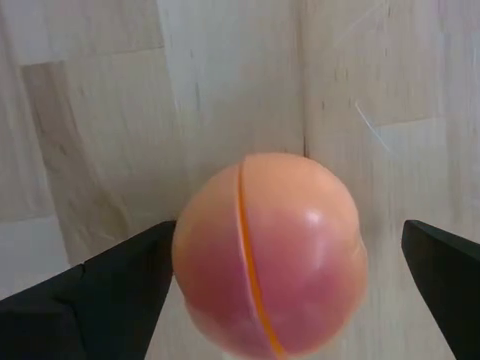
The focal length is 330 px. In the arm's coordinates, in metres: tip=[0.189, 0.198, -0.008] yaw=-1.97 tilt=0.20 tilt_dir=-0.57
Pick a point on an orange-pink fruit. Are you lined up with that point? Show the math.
Orange-pink fruit: pixel (271, 259)
Where the gripper would land: (300, 235)
Gap right in the image ≈ -0.010 m
Gap up in the image ≈ 0.004 m
Image right, in the arm's axes = (cos(yaw), sin(yaw)) = (cos(-1.97), sin(-1.97)) = (-0.389, -0.921)
Image up, in the arm's axes = (-sin(yaw), cos(yaw)) = (0.921, -0.389)
Move = gap right × image right + gap up × image up = -0.010 × (-0.389, -0.921) + 0.004 × (0.921, -0.389) = (0.008, 0.008) m
Goal = tip + move = (0.189, 0.198) + (0.008, 0.008) = (0.197, 0.206) m
Distance to move = √(0.008² + 0.008²) = 0.011 m
Lined up (within 0.02 m)? 0.011 < 0.02, so yes
